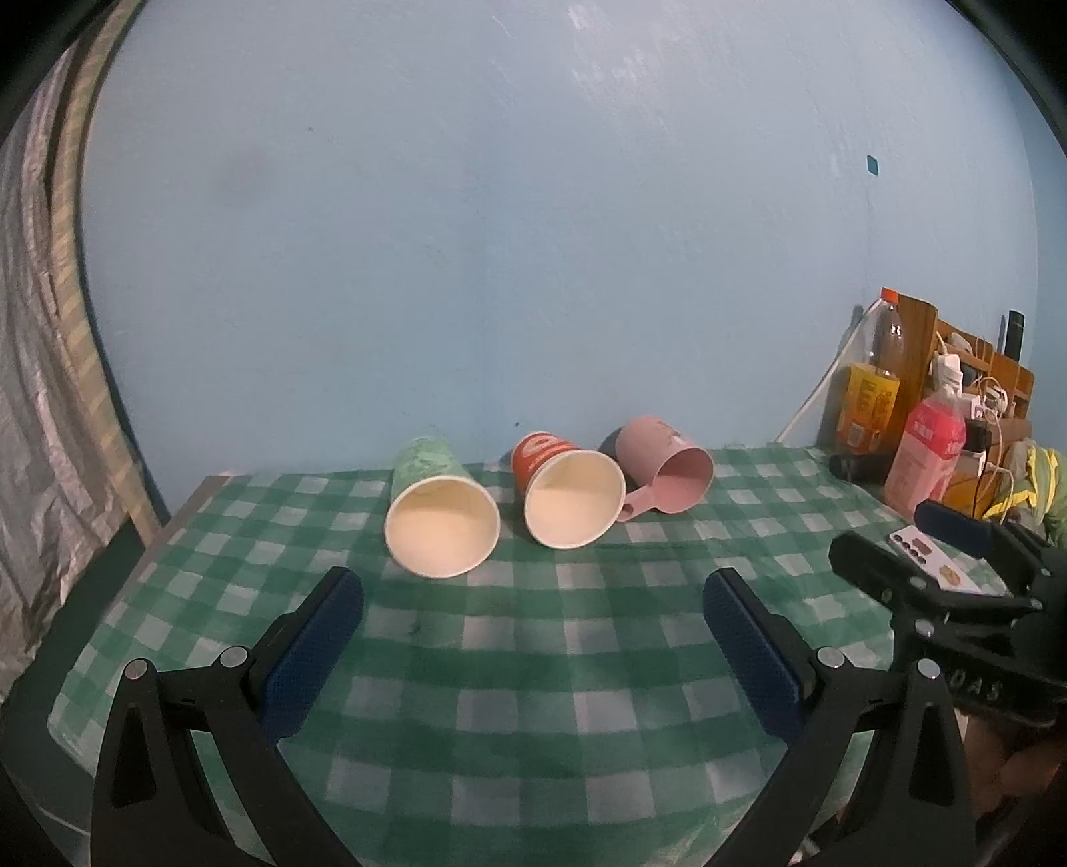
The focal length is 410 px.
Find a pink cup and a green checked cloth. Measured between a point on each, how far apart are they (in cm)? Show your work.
Pink cup: pixel (650, 449), depth ≈ 38.7 cm
Green checked cloth: pixel (542, 705), depth ≈ 20.9 cm
Gap in the image plane ≈ 18.6 cm
Depth gap = 38.7 − 20.9 = 17.8 cm
Distance = √(gap in the image plane² + depth gap²) = √(18.6² + 17.8²) = 25.7 cm
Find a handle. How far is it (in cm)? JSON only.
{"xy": [639, 501], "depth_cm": 37.3}
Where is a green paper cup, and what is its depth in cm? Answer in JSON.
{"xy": [442, 522], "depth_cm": 35.2}
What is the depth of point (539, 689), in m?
0.219
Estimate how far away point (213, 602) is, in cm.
24.2
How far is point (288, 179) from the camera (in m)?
0.294
